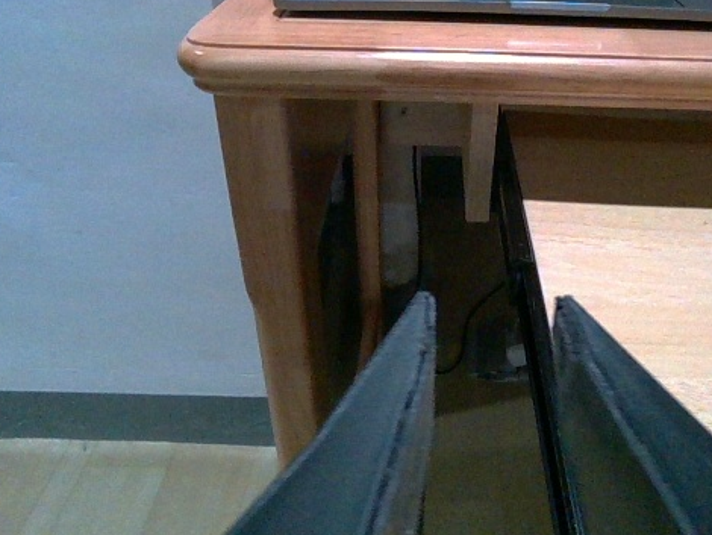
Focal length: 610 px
Need the left-right offset of the pale wood-grain board seen at <685, 232> wrt the fingertips. Measure in millimetres. Roughly is fine.
right 118
how far till the fingertips are even with the pale wood-grain board seen at <685, 232>
Measure in millimetres. Roughly is fine.
178
